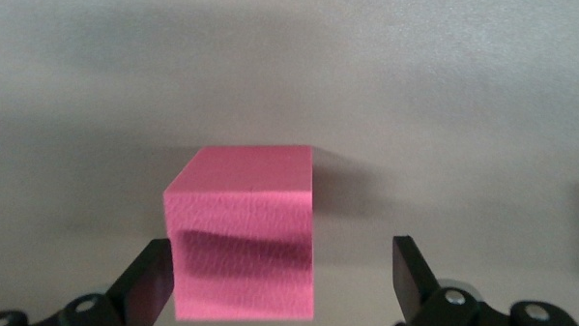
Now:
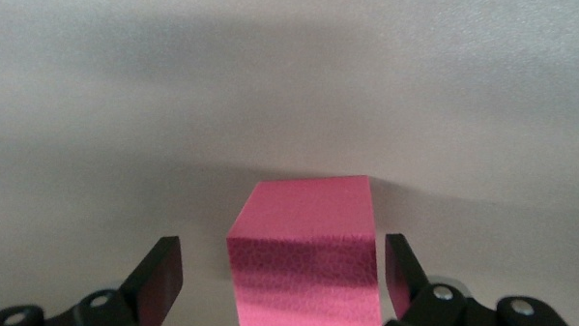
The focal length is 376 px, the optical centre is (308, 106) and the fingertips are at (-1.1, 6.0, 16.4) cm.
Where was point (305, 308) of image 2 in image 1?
[239, 266]
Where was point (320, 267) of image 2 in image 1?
[256, 224]
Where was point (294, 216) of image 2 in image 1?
[235, 176]
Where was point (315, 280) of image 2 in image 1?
[250, 237]
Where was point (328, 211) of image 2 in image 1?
[269, 173]
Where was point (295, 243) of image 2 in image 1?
[233, 199]
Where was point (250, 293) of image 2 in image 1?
[184, 251]
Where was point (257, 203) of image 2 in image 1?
[200, 164]
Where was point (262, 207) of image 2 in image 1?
[204, 168]
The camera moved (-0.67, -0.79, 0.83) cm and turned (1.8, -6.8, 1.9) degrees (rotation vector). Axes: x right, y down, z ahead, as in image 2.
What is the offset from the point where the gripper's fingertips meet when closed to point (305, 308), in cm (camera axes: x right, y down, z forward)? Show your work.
In image 1: (239, 266)
Lens distortion: small
Corrected for the turn = (239, 266) rotated by (-1.8, 6.8, -1.9) degrees = (289, 279)
Shift in y = 279 − 308 = -29 px
Pixels from centre = 279 − 106 = 173 px
Depth = (focal length × move down − pixels from centre × move ahead) / shift = (376 × (-0.79) − 173 × 0.83) / (-29) = (-297.04 − 143.59) / (-29) = -440.63 / (-29) = 15.2 cm
Right of the camera = (x − centre x) × depth / focal length = (305 − 308) × 15.2 / 376 = -0.1 cm
Down from the camera = (y − centre y) × depth / focal length = (308 − 106) × 15.2 / 376 = 8.2 cm
From the fingertips = (right, down, depth) − fingertips = (-0.1, 8.2, 15.2) − (-1.1, 6.0, 16.4) = (1.0, 2.2, -1.2) cm
If I closed now, would that point be between the fingertips? no
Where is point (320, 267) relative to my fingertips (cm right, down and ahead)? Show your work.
In image 1: (256, 224)
Lens distortion: small
Corrected for the turn = (256, 224) rotated by (-1.8, 6.8, -1.9) degrees = (305, 237)
Shift in y = 237 − 267 = -30 px
Pixels from centre = 237 − 106 = 131 px
Depth = (focal length × move down − pixels from centre × move ahead) / shift = (376 × (-0.79) − 131 × 0.83) / (-30) = (-297.04 − 108.73) / (-30) = -405.77 / (-30) = 13.5 cm
Right of the camera = (x − centre x) × depth / focal length = (320 − 308) × 13.5 / 376 = 0.4 cm
Down from the camera = (y − centre y) × depth / focal length = (267 − 106) × 13.5 / 376 = 5.8 cm
From the fingertips = (right, down, depth) − fingertips = (0.4, 5.8, 13.5) − (-1.1, 6.0, 16.4) = (1.5, -0.2, -2.9) cm
If I closed now, would that point be between the fingertips? maybe
